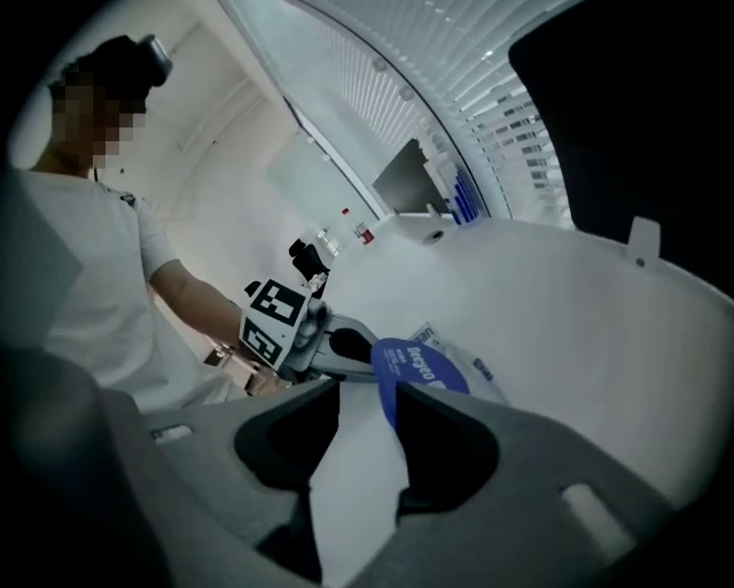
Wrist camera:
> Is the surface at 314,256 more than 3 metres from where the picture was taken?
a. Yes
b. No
b
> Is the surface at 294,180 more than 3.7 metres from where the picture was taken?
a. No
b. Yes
a
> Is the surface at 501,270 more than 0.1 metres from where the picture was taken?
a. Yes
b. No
a
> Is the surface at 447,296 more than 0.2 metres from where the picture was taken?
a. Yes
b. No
a
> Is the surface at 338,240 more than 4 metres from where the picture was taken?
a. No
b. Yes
a
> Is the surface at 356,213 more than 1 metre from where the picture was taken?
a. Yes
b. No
a
